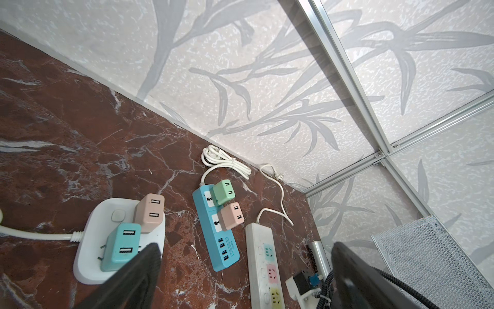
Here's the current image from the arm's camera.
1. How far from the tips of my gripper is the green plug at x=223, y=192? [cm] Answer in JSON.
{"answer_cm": 27.4}
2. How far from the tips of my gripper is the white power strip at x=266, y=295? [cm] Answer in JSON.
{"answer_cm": 35.2}
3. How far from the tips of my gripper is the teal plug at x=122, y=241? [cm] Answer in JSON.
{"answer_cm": 18.5}
